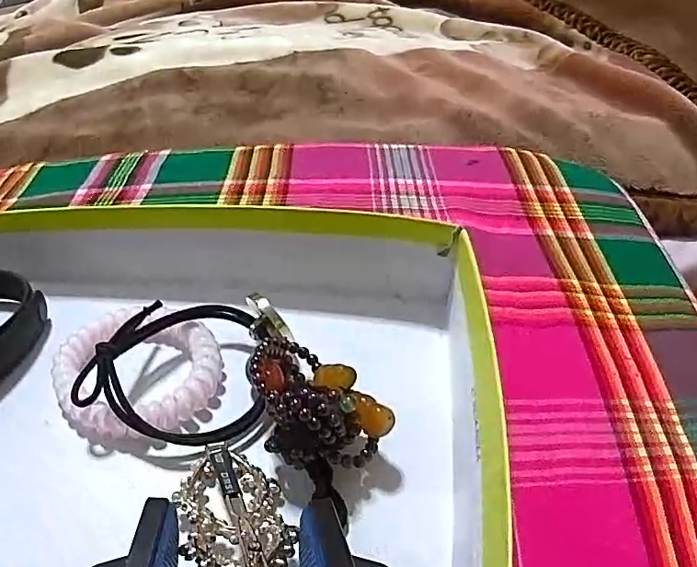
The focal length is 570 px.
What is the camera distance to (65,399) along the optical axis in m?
0.152

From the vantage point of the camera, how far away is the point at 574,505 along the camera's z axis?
5.55 inches

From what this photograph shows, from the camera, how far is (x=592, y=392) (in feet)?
0.567

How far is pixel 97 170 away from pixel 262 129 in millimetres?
213

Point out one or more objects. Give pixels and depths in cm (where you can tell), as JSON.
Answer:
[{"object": "plaid cloth", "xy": [605, 402], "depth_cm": 17.0}, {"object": "pink coil tie", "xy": [137, 375]}, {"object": "gold hair clip", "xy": [238, 531], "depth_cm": 11.4}, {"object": "dark bead bracelet", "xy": [320, 411]}]

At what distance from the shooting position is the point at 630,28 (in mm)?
636

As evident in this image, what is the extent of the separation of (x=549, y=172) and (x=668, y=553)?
0.209 m

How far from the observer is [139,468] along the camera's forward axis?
0.142m

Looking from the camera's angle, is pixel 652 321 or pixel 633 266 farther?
pixel 633 266

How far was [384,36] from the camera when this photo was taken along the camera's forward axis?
0.701m

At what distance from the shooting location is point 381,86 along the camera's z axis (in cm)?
53.9

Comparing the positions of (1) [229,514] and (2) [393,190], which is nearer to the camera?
(1) [229,514]

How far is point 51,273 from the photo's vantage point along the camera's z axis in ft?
0.653

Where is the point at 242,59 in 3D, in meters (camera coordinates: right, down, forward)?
(-0.107, -0.253, 0.593)

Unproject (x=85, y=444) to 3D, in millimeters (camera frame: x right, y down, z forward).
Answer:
(-76, 46, 146)

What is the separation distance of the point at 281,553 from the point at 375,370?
0.073 m

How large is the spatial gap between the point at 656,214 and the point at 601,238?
27.3cm

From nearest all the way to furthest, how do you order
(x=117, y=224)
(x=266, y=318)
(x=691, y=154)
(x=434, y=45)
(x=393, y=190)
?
(x=266, y=318)
(x=117, y=224)
(x=393, y=190)
(x=691, y=154)
(x=434, y=45)
